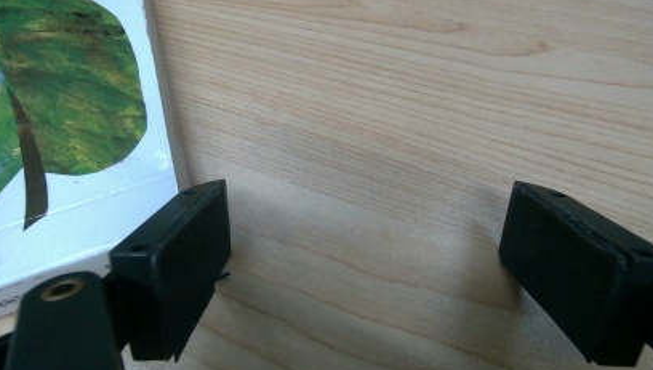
Query: Straight-line distance, the spot at x=24, y=199 to the spot at x=368, y=135? (in cm) Answer in JSON.
Result: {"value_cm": 10.1}
Query: Straight-line distance, the spot at x=231, y=210 to the spot at x=52, y=116? (in cm) Answer in JSON.
Result: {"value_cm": 6.3}
Query: Straight-line distance, the spot at x=264, y=209 to the spot at x=444, y=237? (in cm) Answer in JSON.
Result: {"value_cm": 5.5}
Query: Tell me if the spot at x=444, y=237 is beyond 7.1 cm from the camera. Answer in JSON.
Result: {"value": true}
Query: Estimate depth: the spot at x=24, y=199. (in cm) Answer in JSON.
Result: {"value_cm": 9.4}
